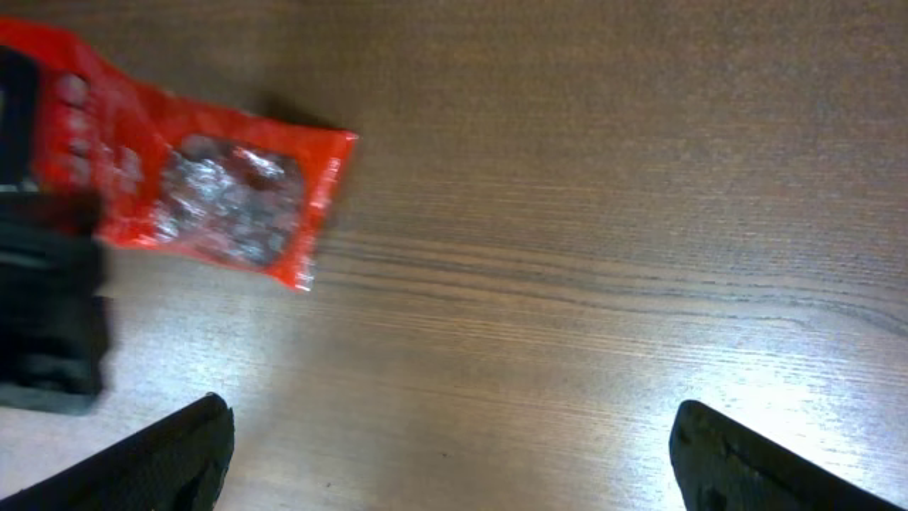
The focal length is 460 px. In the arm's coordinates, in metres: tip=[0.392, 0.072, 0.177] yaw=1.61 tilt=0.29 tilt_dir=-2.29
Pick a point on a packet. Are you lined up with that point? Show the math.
Packet: at (213, 178)
Spot straight below the gripper: (519, 244)
Error right in the image ≈ -0.174 m
Error up in the image ≈ 0.038 m
Image right, in the arm's axes = (cos(yaw), sin(yaw)) = (cos(1.61), sin(1.61)) = (-0.039, 0.999)
Image up, in the arm's axes = (-sin(yaw), cos(yaw)) = (-0.999, -0.039)
Move = error right * image right + error up * image up = -0.174 * (-0.039, 0.999) + 0.038 * (-0.999, -0.039) = (-0.031, -0.175) m
New position = tip + move = (0.392, 0.072) + (-0.031, -0.175) = (0.361, -0.103) m
Length of the move = sqrt((-0.031)^2 + (-0.175)^2) = 0.178 m
Lined up (within 0.02 m)? 0.178 >= 0.02, so no
